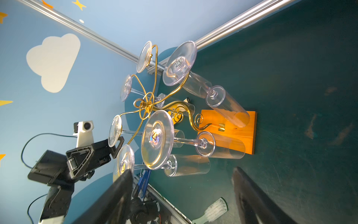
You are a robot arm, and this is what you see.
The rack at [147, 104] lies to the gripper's left.
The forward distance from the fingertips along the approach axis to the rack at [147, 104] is 170 millimeters.
